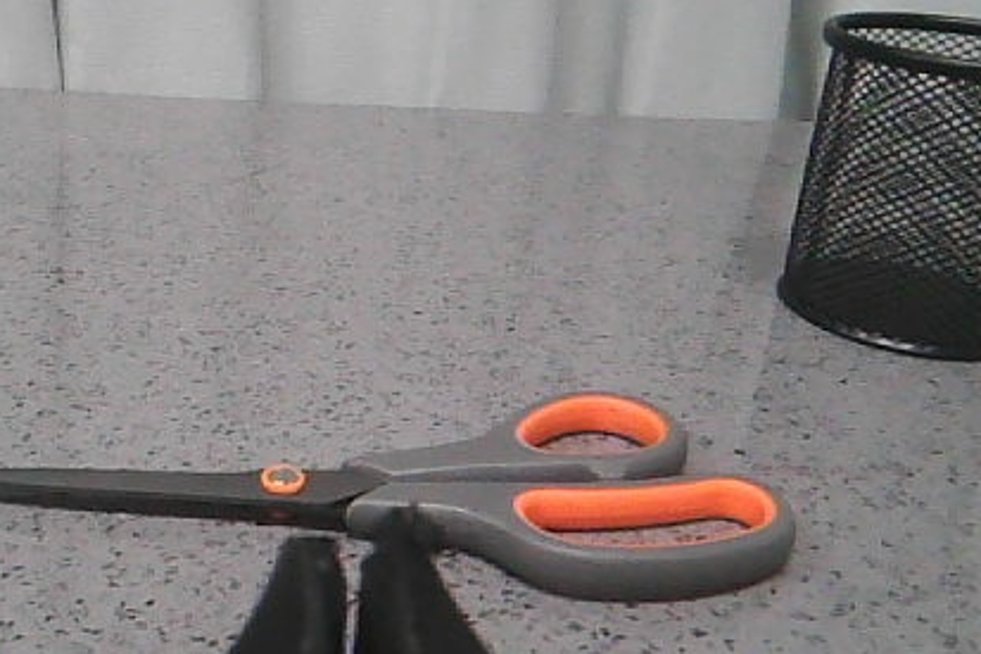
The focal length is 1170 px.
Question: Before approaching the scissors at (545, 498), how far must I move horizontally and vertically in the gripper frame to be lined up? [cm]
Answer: right: 4.7 centimeters / down: 7.2 centimeters

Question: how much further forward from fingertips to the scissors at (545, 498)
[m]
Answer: 0.144 meters

